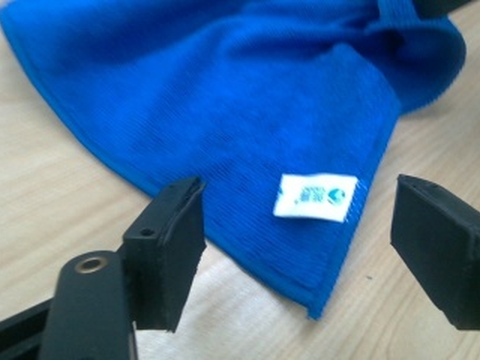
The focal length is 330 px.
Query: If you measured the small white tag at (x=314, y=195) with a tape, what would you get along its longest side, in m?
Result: 0.034
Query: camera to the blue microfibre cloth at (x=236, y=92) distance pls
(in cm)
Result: 20.1
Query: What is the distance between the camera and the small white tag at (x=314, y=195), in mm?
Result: 142
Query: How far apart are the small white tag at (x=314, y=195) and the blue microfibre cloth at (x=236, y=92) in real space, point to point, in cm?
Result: 9.4
